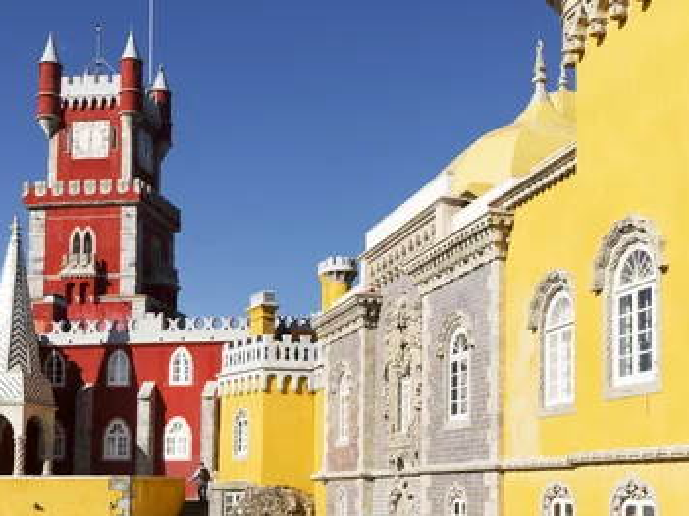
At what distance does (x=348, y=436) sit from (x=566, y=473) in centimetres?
979

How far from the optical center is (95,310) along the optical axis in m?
45.9

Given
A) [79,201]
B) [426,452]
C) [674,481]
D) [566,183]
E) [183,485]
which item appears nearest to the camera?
[674,481]

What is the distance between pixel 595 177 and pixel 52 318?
1365 inches

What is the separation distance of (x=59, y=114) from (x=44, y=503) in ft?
74.7

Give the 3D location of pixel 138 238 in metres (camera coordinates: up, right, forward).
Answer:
(0.70, -7.36, 46.25)

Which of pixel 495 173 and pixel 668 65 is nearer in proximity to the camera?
pixel 668 65

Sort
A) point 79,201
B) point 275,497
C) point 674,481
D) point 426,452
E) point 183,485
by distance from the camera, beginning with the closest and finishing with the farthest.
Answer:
point 674,481 → point 426,452 → point 275,497 → point 183,485 → point 79,201

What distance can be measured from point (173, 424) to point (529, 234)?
2522cm

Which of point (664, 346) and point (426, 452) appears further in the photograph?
point (426, 452)

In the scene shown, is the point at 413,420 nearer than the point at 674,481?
No

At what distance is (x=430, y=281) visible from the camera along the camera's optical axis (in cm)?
1956

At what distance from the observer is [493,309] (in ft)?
55.7

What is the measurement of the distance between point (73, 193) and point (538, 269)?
109 feet

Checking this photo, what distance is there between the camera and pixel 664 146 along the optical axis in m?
10.2

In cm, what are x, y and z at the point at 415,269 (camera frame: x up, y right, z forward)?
(-18, 110, 2007)

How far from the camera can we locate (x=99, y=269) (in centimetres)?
4588

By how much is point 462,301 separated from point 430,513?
3289 mm

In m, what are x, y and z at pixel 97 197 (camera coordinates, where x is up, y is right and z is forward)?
(2.18, -8.87, 46.47)

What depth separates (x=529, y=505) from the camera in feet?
51.9

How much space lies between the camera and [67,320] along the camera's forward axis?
143ft

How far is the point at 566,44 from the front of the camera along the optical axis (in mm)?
11938

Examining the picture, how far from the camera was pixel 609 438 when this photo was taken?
36.6ft
